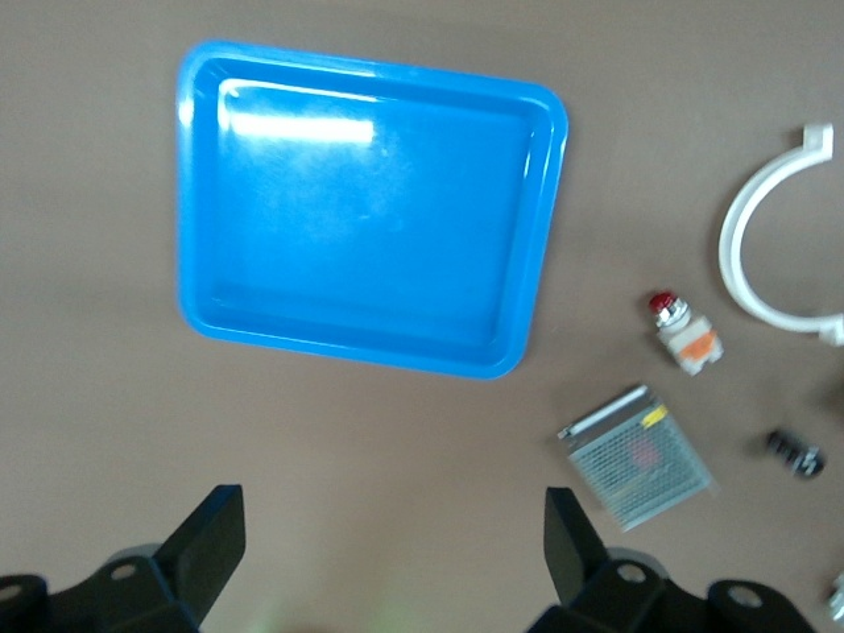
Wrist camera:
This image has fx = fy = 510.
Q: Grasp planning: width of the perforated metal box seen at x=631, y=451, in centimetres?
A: 10.3 cm
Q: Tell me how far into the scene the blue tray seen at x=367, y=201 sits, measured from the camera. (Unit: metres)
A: 0.480 m
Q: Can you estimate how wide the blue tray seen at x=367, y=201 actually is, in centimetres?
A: 33.3 cm
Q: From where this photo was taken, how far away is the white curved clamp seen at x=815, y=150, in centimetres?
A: 43.1 cm
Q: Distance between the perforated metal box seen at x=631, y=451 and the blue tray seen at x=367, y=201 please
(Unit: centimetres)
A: 35.2 cm
